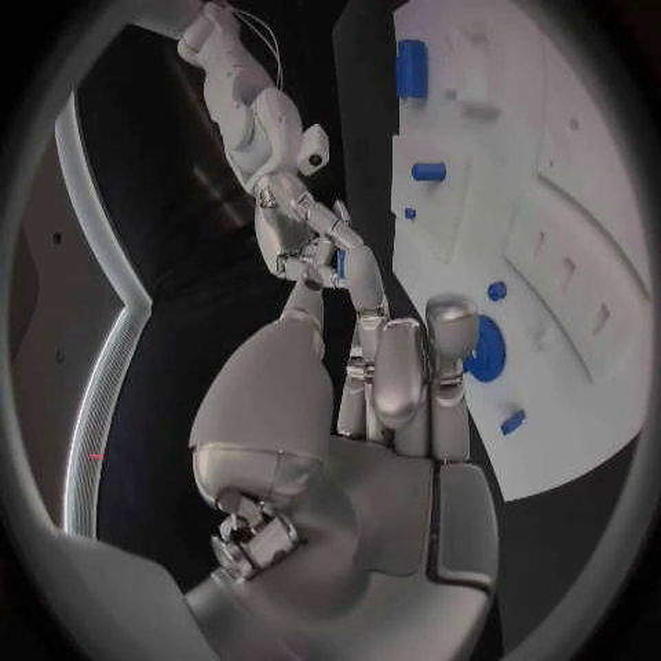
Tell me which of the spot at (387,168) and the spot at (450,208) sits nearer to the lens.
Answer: the spot at (450,208)
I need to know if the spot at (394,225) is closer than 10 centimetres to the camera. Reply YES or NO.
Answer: NO
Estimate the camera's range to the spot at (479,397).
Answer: 18.3 centimetres
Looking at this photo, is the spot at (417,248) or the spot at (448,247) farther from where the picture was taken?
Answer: the spot at (417,248)
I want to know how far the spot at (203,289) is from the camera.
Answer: 121.5 centimetres
